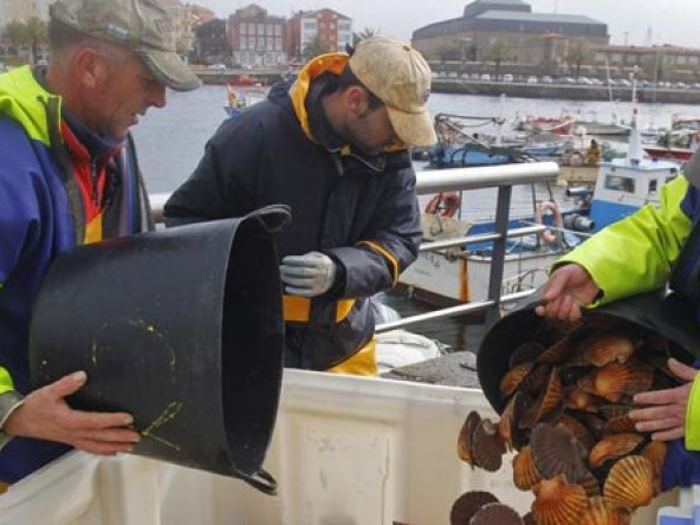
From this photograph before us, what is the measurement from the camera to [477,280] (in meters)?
20.9

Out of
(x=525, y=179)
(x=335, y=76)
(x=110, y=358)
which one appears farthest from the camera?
(x=525, y=179)

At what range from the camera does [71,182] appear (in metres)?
1.67

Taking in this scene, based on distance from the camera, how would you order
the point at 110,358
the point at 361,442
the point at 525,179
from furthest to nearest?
the point at 525,179
the point at 361,442
the point at 110,358

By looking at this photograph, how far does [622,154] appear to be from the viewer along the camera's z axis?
1687 inches

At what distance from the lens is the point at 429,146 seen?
2.42 m

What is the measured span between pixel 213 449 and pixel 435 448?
85cm

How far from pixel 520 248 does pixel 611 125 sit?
133 feet

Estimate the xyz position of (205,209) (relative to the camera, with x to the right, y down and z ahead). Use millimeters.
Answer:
(-475, -173, 2552)

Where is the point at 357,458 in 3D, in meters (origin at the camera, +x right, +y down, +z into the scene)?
(0.02, 0.53, 2.09)

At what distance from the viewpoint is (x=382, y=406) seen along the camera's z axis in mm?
1998

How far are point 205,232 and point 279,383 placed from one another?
50 centimetres

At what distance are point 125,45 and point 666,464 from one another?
1387 millimetres

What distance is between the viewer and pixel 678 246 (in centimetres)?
184

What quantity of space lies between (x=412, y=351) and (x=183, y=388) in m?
3.26

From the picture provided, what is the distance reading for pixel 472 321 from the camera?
76.9ft

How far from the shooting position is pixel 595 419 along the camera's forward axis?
1687 millimetres

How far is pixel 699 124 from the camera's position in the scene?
51.1m

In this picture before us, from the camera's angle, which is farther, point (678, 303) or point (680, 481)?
point (678, 303)

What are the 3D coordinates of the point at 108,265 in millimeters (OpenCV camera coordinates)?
(-439, 5, 1425)

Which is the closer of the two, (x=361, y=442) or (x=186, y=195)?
(x=361, y=442)

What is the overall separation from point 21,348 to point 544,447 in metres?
1.12

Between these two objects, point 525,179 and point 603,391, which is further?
point 525,179
